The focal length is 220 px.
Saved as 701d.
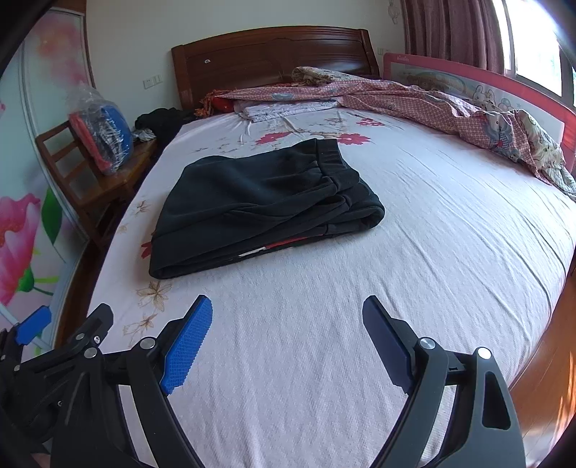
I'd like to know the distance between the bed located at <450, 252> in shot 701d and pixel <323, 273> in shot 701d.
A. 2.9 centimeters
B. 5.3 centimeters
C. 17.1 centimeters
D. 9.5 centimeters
C

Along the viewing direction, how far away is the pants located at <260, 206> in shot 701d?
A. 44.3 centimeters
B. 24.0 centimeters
B

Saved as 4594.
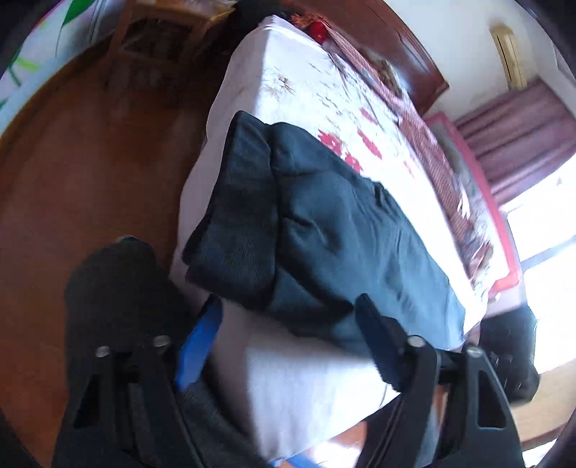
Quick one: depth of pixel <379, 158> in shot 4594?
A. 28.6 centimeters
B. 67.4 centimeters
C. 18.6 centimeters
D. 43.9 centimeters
D

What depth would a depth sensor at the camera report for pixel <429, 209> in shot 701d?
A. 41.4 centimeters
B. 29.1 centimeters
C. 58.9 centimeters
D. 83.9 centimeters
B

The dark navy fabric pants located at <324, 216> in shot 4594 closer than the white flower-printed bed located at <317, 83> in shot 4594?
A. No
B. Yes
B

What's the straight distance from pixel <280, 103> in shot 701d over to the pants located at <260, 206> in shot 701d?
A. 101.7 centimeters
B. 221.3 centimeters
A

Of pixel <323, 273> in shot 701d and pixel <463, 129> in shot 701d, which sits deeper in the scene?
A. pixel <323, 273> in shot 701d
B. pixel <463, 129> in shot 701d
B

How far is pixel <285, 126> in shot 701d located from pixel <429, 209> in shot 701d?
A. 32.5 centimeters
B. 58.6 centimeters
B

